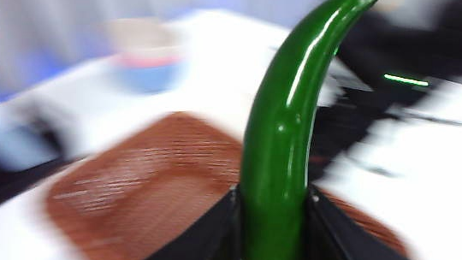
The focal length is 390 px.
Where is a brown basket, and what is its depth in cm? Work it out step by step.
Pixel: (139, 197)
Edges: (71, 240), (227, 136)
Size in the image = √((227 - 71)² + (240 - 136)²) = 187 px
Actual size ≈ 22.1 cm
Depth = focal length · actual size / size in the image = 390 · 22.1 / 187 = 46.1 cm
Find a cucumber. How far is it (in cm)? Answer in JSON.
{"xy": [289, 147], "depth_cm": 11.6}
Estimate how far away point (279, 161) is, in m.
0.115
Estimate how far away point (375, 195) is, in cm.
57.8
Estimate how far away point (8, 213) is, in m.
0.511
